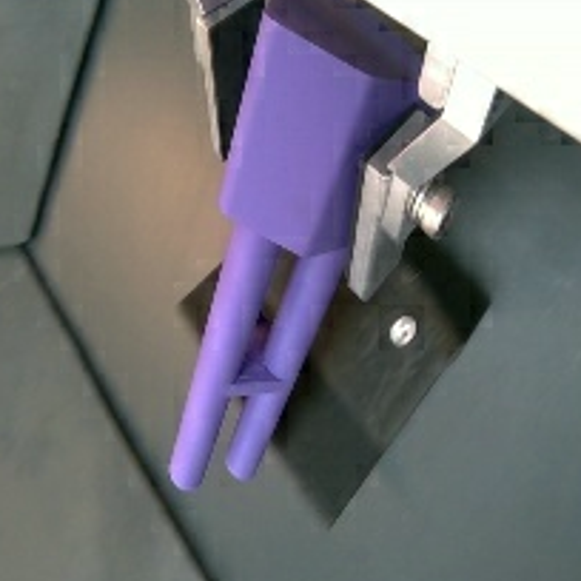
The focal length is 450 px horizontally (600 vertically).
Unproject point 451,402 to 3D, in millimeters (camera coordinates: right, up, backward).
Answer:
(77, -41, -215)

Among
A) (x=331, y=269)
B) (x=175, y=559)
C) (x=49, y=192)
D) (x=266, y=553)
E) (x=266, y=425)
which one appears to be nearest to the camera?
(x=331, y=269)

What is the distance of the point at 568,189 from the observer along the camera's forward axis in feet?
0.60

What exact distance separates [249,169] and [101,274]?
0.24m

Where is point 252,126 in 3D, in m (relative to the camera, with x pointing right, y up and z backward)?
(-0.011, 0.036, -0.130)

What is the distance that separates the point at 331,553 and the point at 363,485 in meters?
0.04

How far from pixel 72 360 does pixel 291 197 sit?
0.28m

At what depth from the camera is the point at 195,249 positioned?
28.6 cm

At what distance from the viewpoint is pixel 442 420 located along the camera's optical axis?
218 mm

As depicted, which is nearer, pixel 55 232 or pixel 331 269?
pixel 331 269

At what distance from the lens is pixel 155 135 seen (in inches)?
11.59

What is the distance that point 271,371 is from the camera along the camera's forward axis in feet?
0.61

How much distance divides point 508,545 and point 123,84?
12.17 inches

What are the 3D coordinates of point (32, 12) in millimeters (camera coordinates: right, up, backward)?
(-178, 144, -298)

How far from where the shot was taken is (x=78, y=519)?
0.31 m

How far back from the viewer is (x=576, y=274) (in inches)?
7.29

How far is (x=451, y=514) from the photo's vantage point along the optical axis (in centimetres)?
22.0

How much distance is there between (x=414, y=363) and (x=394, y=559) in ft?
0.28

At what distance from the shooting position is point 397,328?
212 millimetres

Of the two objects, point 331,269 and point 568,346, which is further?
point 568,346

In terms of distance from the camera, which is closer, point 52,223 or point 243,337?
point 243,337

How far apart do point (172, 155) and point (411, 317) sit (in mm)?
172

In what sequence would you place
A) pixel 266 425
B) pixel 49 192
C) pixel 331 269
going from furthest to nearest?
pixel 49 192 → pixel 266 425 → pixel 331 269
